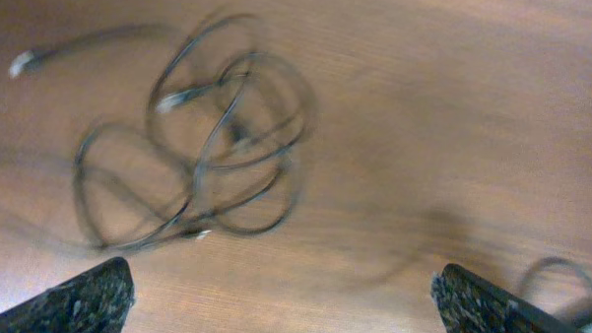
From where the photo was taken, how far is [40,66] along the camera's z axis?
29.0 centimetres

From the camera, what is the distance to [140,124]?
0.30 metres

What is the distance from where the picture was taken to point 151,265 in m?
0.28

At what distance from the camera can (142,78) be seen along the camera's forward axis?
301mm

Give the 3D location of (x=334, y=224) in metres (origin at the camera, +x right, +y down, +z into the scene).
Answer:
(0.036, 0.055, 0.307)

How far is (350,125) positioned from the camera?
32.2 cm

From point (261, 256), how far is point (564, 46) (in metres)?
0.41

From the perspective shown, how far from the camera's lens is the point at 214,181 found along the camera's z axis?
0.976 ft

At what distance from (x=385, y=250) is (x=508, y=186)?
15.2 cm

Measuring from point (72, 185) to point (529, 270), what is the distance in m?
0.45

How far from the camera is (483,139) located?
1.113 ft

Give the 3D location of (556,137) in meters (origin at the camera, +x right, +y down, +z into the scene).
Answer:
(0.285, -0.032, 0.351)

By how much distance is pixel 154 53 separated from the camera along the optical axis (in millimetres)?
306

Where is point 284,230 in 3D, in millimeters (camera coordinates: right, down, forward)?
(-11, 59, 300)

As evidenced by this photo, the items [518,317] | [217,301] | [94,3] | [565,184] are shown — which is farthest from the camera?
[565,184]

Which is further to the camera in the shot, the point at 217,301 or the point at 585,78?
the point at 585,78

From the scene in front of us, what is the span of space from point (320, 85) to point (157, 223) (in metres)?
0.20

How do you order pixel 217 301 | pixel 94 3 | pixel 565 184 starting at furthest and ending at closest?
pixel 565 184 → pixel 94 3 → pixel 217 301

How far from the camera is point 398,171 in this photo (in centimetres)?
32.2

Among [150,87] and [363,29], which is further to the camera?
[363,29]

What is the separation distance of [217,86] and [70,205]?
0.557 feet

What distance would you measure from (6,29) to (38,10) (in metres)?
0.03

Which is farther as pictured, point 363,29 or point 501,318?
point 363,29
